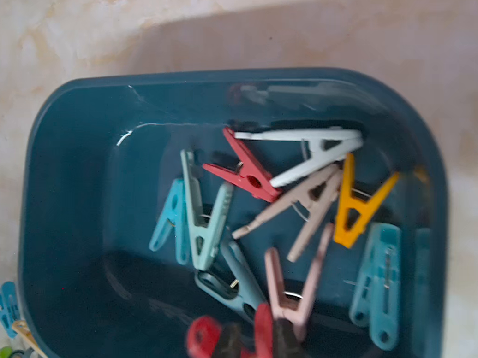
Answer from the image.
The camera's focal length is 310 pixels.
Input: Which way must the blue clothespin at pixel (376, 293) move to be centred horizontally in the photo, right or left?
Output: left
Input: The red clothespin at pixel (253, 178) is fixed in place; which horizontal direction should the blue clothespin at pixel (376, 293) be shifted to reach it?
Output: left
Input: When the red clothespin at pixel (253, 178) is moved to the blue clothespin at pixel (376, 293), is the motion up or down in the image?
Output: down
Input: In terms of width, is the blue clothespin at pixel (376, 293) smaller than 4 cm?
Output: Yep
